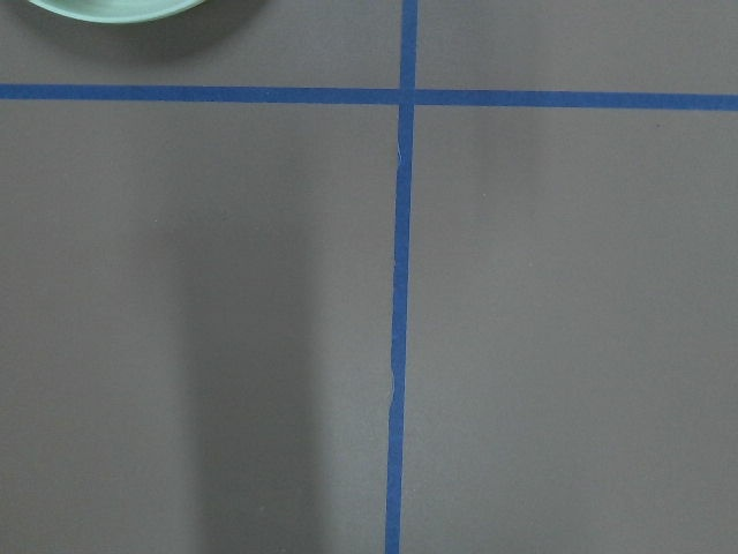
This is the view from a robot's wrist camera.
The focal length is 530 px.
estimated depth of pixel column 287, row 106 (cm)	35.4
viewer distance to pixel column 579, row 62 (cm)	34.6
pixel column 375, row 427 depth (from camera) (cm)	37.1
